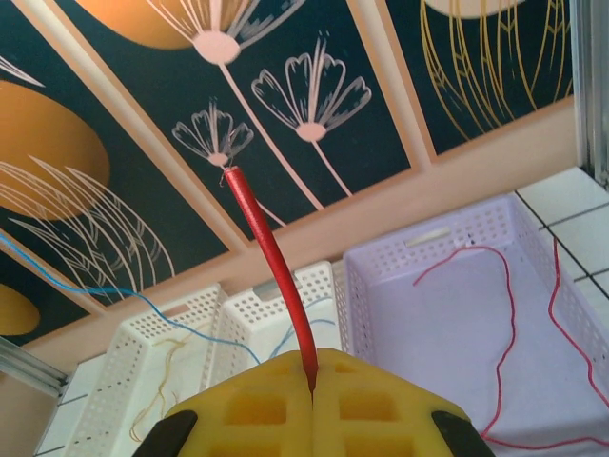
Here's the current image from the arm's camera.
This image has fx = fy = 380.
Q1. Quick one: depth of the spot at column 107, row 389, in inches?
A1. About 27.4 inches.

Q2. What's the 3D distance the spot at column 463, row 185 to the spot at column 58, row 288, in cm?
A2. 77.9 centimeters or so.

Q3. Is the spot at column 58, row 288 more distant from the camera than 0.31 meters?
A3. yes

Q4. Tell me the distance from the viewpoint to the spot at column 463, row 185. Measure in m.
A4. Close to 0.633 meters.

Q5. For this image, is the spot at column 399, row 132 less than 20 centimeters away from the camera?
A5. no

